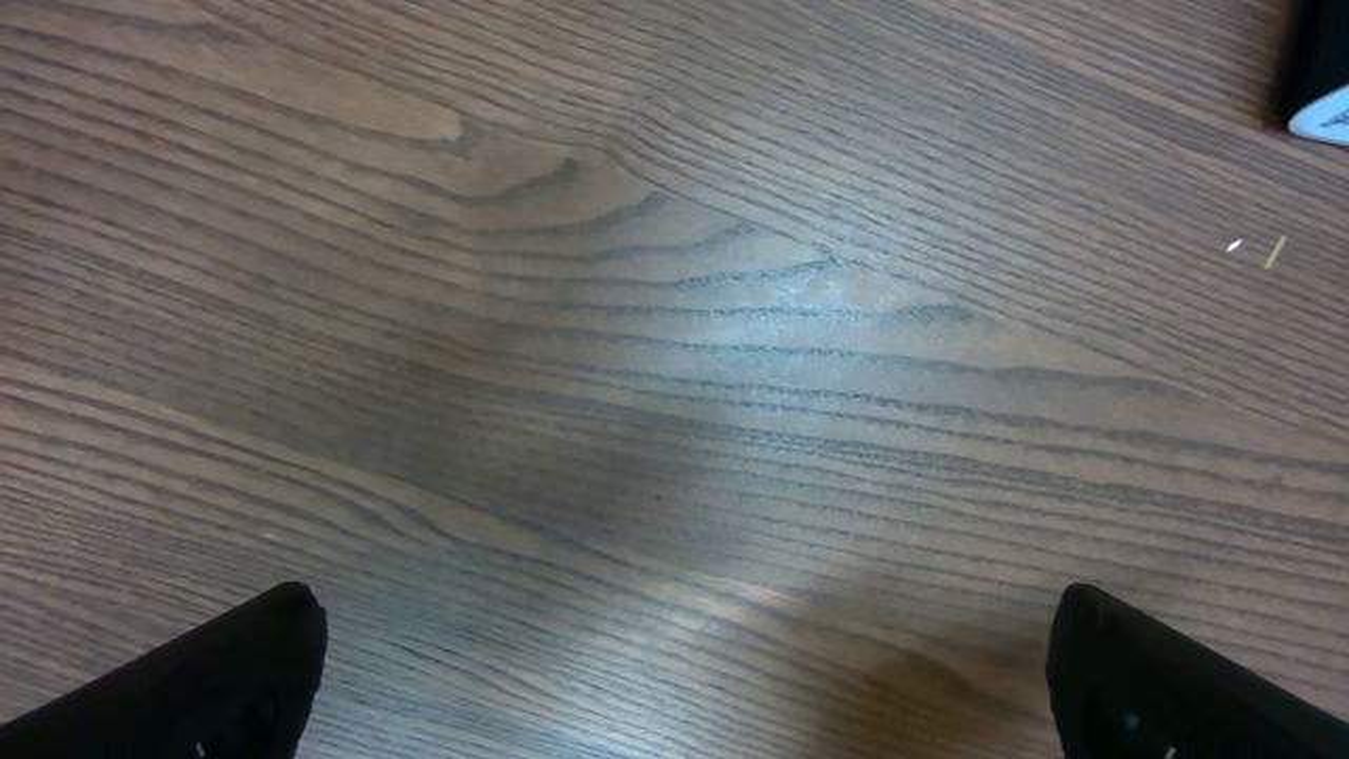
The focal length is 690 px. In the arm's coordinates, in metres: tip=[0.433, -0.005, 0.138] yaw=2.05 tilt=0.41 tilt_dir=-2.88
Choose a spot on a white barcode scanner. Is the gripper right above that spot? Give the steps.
White barcode scanner: pixel (1314, 87)
Spot straight below the gripper: (635, 453)
Offset right in the picture ≈ 0.230 m
Offset up in the picture ≈ 0.128 m
Picture right, in the arm's axes = (cos(yaw), sin(yaw)) = (cos(2.05), sin(2.05)) = (-0.461, 0.887)
Picture up, in the arm's axes = (-sin(yaw), cos(yaw)) = (-0.887, -0.461)
Move = offset right × picture right + offset up × picture up = 0.230 × (-0.461, 0.887) + 0.128 × (-0.887, -0.461) = (-0.220, 0.145) m
New position = tip + move = (0.433, -0.005) + (-0.220, 0.145) = (0.213, 0.140) m
Distance to move = √((-0.220)² + 0.145²) = 0.263 m
Lined up (within 0.02 m)? 0.263 ≥ 0.02, so no
